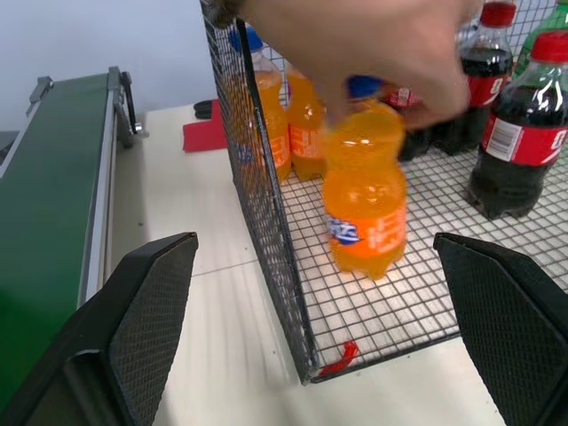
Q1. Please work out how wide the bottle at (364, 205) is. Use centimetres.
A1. 5.8

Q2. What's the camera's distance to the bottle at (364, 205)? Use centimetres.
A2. 23.7

